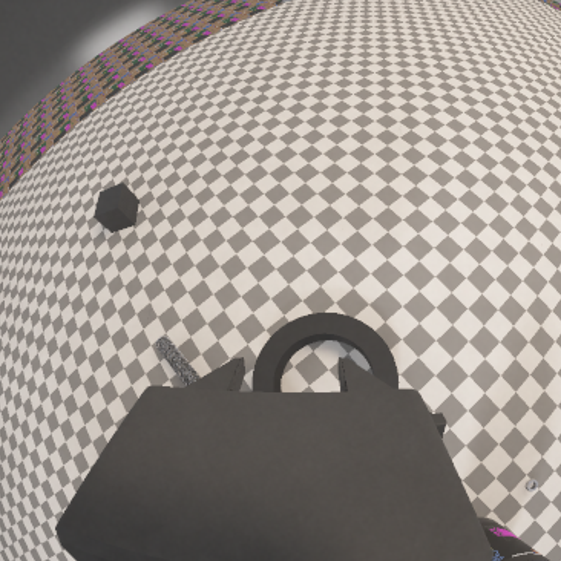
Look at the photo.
Question: From the camera's point of view, which is nearer: the cube at (x=117, y=207) or the bolt at (x=177, y=360)?
Answer: The bolt is in front.

Question: How far apart are point (x=100, y=180) and the cube at (x=117, y=207) in real space, point to point?
Answer: They're about 14.5 cm apart.

Question: Identify whichever of point (x=255, y=379) and point (x=344, y=88) lies farther from the camera.
Answer: point (x=344, y=88)

Question: Which is at a greater distance from the camera, point (x=396, y=101) or point (x=100, y=180)?
Answer: Point (x=100, y=180) is the more distant one.

Question: Distance of point (x=304, y=244) from camera < 60 cm?
Answer: Yes.

